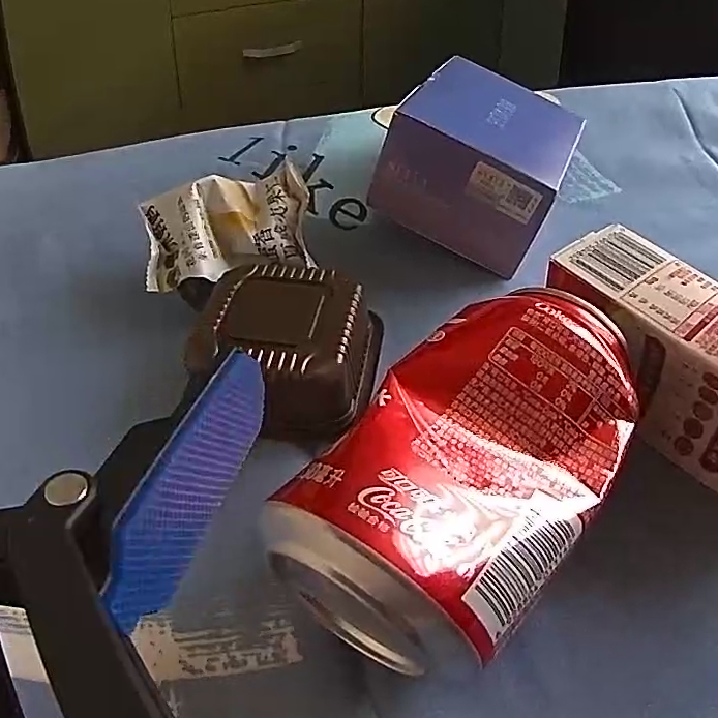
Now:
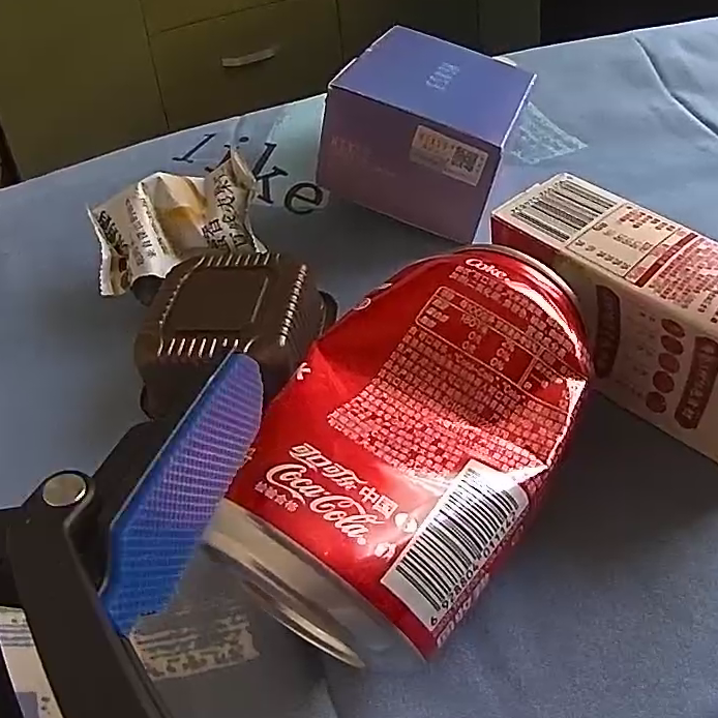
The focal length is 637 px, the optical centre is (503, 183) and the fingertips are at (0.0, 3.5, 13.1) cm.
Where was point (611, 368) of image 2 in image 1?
[646, 411]
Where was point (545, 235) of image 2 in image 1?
[602, 284]
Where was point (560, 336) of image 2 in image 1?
[616, 382]
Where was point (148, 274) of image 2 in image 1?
[198, 276]
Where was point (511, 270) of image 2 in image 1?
[573, 316]
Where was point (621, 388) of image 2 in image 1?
[653, 430]
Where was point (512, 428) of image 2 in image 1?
[570, 463]
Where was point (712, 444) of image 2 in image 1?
out of view
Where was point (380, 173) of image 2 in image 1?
[433, 201]
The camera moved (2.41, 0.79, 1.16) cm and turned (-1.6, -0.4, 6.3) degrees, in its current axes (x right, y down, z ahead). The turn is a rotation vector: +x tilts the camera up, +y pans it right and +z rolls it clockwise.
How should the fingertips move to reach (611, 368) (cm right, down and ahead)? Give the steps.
Match in image 1: (646, 411)
Lens distortion: too large to triangulate
Depth ≈ 19.6 cm
Right of the camera ≈ 3.5 cm
Down from the camera ≈ 5.9 cm
Offset = (right, down, depth) - fingertips = (3.5, 5.9, 19.6) - (0.0, 3.5, 13.1) = (3.5, 2.4, 6.5) cm
Between the fingers? no
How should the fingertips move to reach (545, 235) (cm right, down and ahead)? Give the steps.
Match in image 1: (602, 284)
Lens distortion: small
Corrected for the turn = (602, 284) rotated by (1.6, 0.4, -6.3) degrees = (616, 254)
Disparity in x = 616 - 545 = 71 px
Pixels from centre = 616 - 503 = 113 px
Depth = (focal length · move right - pixels from centre · move ahead) / disparity = (637 · 2.41 - 113 · 1.16) / 71 = (1535.17 - 131.08) / 71 = 1404.09 / 71 = 19.8 cm
Right of the camera = (x - centre x) · depth / focal length = (545 - 503) · 19.8 / 637 = 1.3 cm
Down from the camera = (y - centre y) · depth / focal length = (235 - 183) · 19.8 / 637 = 1.6 cm
Offset = (right, down, depth) - fingertips = (1.3, 1.6, 19.8) - (0.0, 3.5, 13.1) = (1.3, -1.9, 6.7) cm
Between the fingers? no
